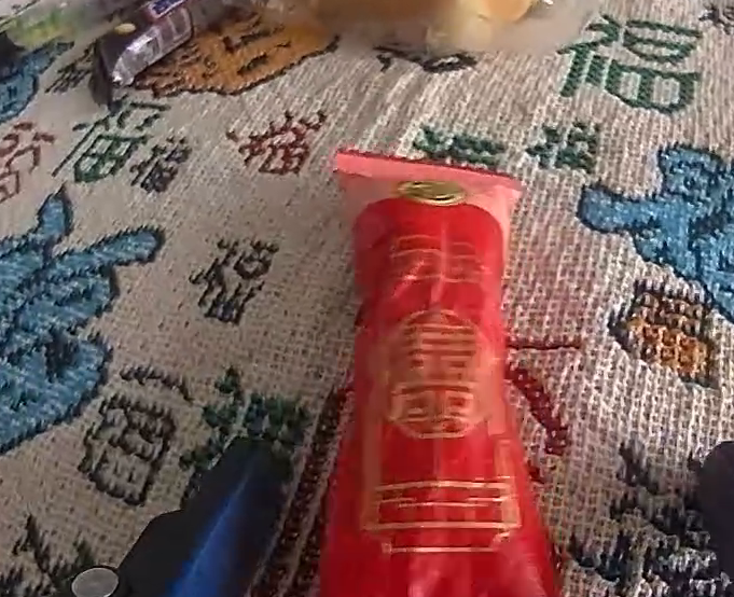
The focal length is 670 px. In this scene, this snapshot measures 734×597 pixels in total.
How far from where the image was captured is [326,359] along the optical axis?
0.452ft

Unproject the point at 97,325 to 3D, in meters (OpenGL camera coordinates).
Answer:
(-0.066, -0.007, -0.153)

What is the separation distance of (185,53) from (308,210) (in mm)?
100

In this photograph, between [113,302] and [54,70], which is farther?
[54,70]

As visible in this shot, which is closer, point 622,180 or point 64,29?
point 622,180

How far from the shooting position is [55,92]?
0.224 meters

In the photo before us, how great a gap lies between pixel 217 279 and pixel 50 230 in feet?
0.207

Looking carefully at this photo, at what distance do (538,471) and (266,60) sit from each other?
6.18 inches

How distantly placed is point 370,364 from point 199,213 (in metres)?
0.084

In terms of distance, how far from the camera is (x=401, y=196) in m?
0.132

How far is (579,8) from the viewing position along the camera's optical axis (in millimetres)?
207

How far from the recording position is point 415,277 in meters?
0.114

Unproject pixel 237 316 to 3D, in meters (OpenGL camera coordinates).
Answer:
(-0.029, -0.004, -0.148)

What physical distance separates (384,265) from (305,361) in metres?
0.030

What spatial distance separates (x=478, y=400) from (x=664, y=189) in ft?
0.297

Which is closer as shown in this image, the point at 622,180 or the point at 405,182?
the point at 405,182

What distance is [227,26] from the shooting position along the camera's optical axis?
0.755ft

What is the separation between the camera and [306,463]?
125mm

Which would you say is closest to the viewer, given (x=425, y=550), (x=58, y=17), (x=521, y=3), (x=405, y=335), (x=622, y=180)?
(x=425, y=550)

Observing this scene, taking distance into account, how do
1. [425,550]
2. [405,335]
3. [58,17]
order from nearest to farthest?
1. [425,550]
2. [405,335]
3. [58,17]

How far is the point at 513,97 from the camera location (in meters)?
0.178

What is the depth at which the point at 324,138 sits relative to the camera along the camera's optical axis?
18.2 cm

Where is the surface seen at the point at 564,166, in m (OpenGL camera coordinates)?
(0.050, 0.034, -0.163)
